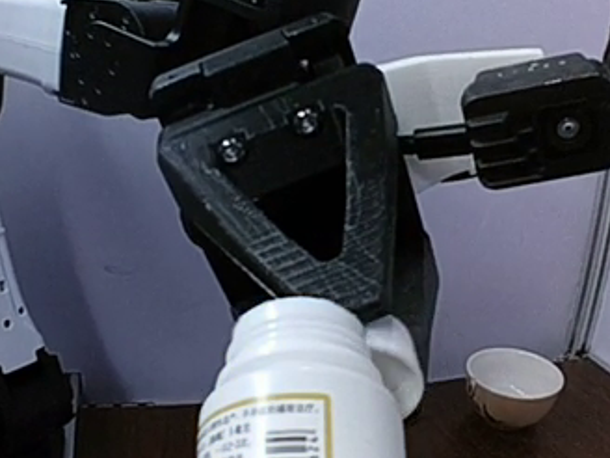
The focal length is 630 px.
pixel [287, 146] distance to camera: 17 cm
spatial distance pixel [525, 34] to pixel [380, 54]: 21 cm
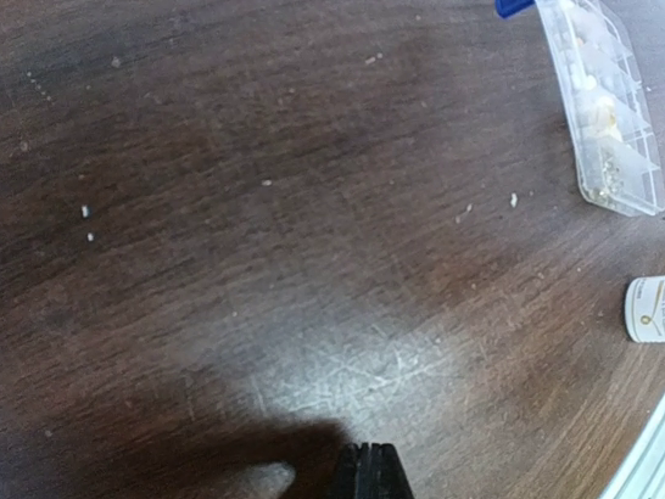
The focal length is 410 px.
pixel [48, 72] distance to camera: 8 cm
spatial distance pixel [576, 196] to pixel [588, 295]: 4 cm
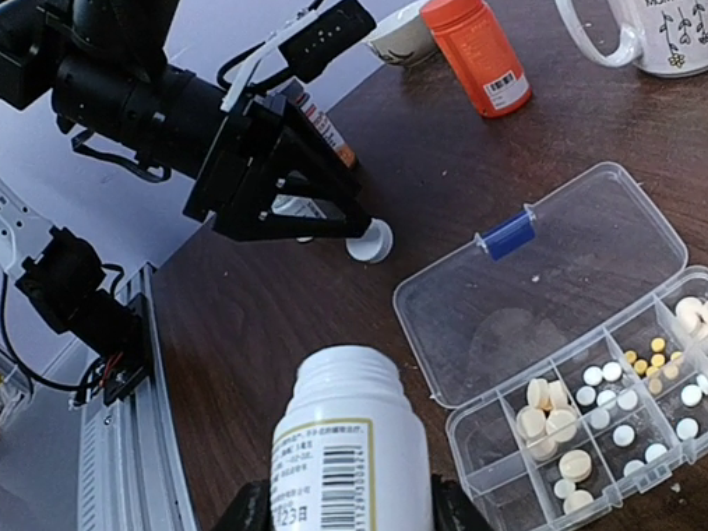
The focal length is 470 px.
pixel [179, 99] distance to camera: 24 cm
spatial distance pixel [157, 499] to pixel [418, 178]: 32 cm
